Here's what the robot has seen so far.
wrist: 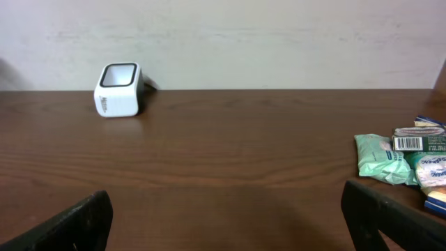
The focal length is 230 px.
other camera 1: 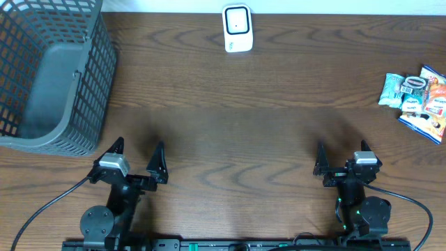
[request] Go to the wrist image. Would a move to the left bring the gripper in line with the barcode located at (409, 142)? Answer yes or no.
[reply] No
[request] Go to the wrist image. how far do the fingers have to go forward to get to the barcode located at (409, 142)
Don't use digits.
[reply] Twenty-two centimetres
